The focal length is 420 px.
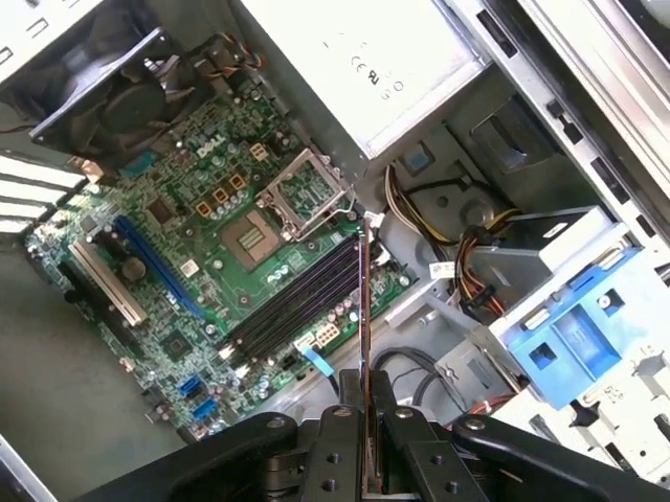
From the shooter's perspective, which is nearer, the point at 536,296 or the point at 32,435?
the point at 536,296

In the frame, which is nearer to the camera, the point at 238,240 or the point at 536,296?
the point at 536,296

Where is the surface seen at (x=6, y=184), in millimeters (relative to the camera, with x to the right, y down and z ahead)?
(-231, -50, 287)

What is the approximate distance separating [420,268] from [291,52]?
0.217 m

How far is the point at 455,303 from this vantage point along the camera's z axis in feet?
1.080

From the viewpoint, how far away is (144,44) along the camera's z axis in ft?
0.691

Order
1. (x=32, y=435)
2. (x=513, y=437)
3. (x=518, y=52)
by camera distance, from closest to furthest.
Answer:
(x=513, y=437) → (x=518, y=52) → (x=32, y=435)

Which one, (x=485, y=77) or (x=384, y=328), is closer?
(x=485, y=77)

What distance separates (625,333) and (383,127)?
160mm

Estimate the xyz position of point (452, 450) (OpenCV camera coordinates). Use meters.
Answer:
(0.027, 0.044, 0.093)

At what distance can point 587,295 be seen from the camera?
20.3 cm

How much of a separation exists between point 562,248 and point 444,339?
6.95 inches

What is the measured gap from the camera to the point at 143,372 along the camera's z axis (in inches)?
14.21

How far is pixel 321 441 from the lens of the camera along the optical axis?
98 mm

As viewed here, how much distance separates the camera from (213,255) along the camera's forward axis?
1.171ft

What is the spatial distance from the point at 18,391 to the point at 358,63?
0.290 meters

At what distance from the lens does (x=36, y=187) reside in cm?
31.3

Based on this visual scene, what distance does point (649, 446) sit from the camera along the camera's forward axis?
21.7cm

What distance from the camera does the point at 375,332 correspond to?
1.208ft

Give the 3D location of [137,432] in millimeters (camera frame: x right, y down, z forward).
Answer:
(-157, 140, 325)

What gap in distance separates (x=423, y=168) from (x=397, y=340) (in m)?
0.155

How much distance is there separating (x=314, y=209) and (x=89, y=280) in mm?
206

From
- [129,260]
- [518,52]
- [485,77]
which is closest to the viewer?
[518,52]
